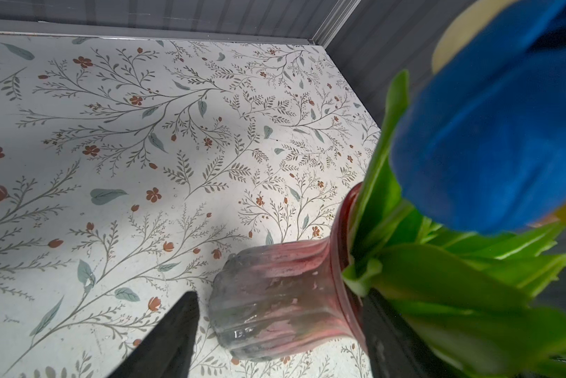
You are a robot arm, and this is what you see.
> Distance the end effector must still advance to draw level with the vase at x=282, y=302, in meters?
That'd be 0.049 meters.
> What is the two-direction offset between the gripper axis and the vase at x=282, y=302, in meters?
It's 0.003 meters right and 0.070 meters down.
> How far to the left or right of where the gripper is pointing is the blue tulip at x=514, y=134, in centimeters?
That's 3.8 centimeters right.
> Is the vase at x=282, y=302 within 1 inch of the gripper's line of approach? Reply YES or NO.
NO
